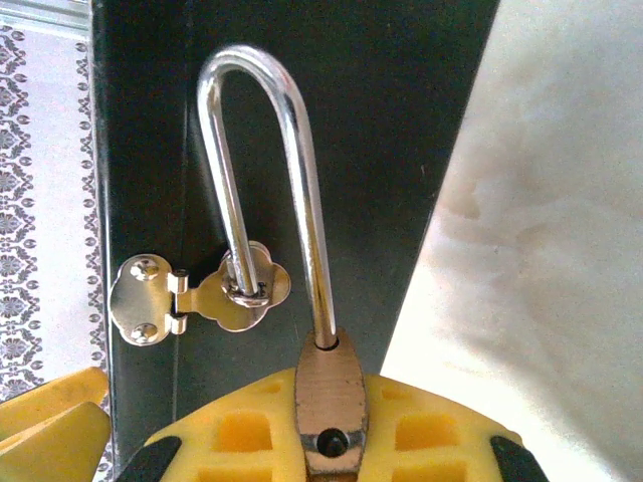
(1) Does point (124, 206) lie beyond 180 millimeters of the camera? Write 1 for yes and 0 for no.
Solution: 0
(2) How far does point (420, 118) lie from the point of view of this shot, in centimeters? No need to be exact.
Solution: Around 10 centimeters.
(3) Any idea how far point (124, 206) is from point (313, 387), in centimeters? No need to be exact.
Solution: Around 5 centimeters.
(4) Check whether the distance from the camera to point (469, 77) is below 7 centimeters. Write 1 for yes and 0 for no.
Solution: 0
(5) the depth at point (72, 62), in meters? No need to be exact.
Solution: Around 0.60 meters.
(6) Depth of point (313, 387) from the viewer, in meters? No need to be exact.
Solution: Around 0.08 meters.
